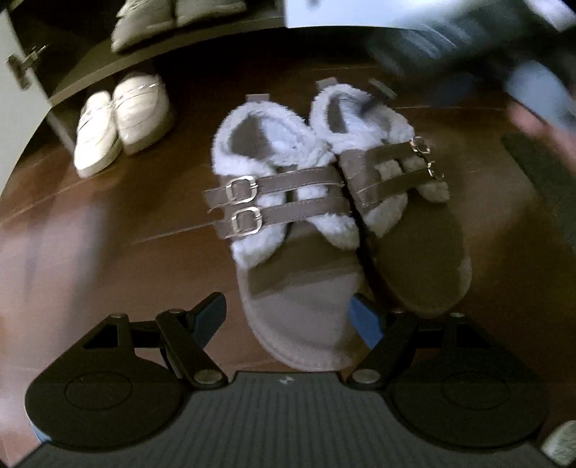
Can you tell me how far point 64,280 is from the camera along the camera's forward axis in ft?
0.810

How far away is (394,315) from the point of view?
0.099 m

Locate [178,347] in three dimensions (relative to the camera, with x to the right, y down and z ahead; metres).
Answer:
(-0.036, 0.035, 0.074)

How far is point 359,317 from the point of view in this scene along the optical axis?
0.401 feet

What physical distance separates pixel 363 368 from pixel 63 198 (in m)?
0.470

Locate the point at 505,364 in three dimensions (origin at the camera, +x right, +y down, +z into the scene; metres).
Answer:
(0.062, 0.037, 0.052)

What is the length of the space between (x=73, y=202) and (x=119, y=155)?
0.106 meters

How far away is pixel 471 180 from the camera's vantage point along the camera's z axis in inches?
12.11

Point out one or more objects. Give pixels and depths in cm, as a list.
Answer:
- shelf (144, 54): 27.9 cm
- wood floor (108, 234): 27.7 cm

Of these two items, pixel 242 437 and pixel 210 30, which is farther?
pixel 210 30

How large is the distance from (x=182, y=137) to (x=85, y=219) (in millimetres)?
185

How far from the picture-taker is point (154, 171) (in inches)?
12.80

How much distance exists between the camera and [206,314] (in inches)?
4.51

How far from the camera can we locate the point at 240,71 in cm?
44.3

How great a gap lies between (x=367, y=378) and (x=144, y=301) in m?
0.244

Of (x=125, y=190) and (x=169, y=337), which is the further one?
(x=125, y=190)

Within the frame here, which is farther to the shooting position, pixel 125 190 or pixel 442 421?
pixel 125 190

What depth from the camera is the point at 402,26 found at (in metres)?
0.302
